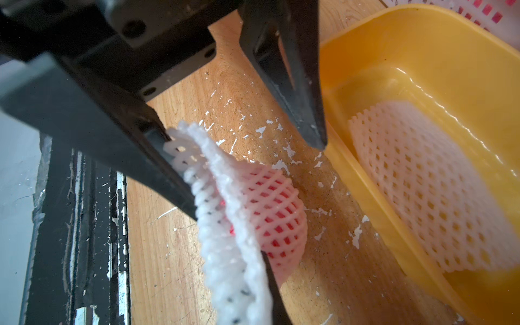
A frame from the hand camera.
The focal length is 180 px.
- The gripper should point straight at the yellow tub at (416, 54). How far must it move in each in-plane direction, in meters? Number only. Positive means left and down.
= [-0.181, -0.094]
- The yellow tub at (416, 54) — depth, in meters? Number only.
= 0.205
